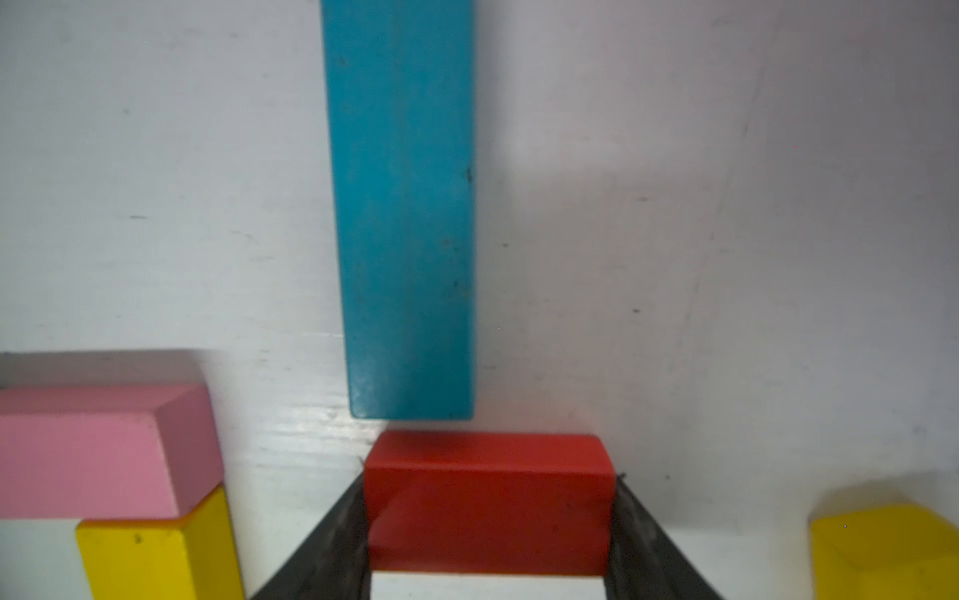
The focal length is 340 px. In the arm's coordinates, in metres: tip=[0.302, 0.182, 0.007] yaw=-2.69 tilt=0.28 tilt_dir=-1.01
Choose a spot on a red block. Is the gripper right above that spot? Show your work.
Red block: at (488, 498)
Where the gripper would land: (479, 491)
Offset right in the picture: about 0.003 m
Offset up in the picture: about 0.012 m (as if seen from straight overhead; perspective puts the point's pixel below the landing spot)
Picture right, in the arm's axes = (cos(yaw), sin(yaw)) = (cos(-2.69), sin(-2.69)) = (-0.900, -0.436)
Picture up, in the arm's axes = (-sin(yaw), cos(yaw)) = (0.436, -0.900)
Move = offset right * picture right + offset up * picture up = 0.003 * (-0.900, -0.436) + 0.012 * (0.436, -0.900) = (0.003, -0.012) m
Goal = tip + move = (0.302, 0.182) + (0.003, -0.012) = (0.305, 0.170) m
Distance to move = sqrt(0.003^2 + (-0.012)^2) = 0.012 m
Lined up (within 0.02 m)? 0.012 < 0.02, so yes
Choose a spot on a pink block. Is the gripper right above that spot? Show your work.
Pink block: at (93, 452)
Where the gripper would land: (479, 491)
Offset right in the picture: about -0.092 m
Offset up in the picture: about 0.018 m
Picture right, in the arm's axes = (cos(yaw), sin(yaw)) = (cos(-2.69), sin(-2.69)) = (-0.900, -0.436)
Picture up, in the arm's axes = (-sin(yaw), cos(yaw)) = (0.436, -0.900)
Move = offset right * picture right + offset up * picture up = -0.092 * (-0.900, -0.436) + 0.018 * (0.436, -0.900) = (0.091, 0.024) m
Goal = tip + move = (0.302, 0.182) + (0.091, 0.024) = (0.393, 0.206) m
Distance to move = sqrt(0.091^2 + 0.024^2) = 0.094 m
Lined up (within 0.02 m)? 0.094 >= 0.02, so no
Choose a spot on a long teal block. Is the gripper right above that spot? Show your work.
Long teal block: at (405, 207)
Where the gripper would land: (479, 491)
Offset right in the picture: about -0.015 m
Offset up in the picture: about 0.072 m
Picture right, in the arm's axes = (cos(yaw), sin(yaw)) = (cos(-2.69), sin(-2.69)) = (-0.900, -0.436)
Picture up, in the arm's axes = (-sin(yaw), cos(yaw)) = (0.436, -0.900)
Move = offset right * picture right + offset up * picture up = -0.015 * (-0.900, -0.436) + 0.072 * (0.436, -0.900) = (0.045, -0.058) m
Goal = tip + move = (0.302, 0.182) + (0.045, -0.058) = (0.347, 0.124) m
Distance to move = sqrt(0.045^2 + (-0.058)^2) = 0.073 m
Lined up (within 0.02 m)? 0.073 >= 0.02, so no
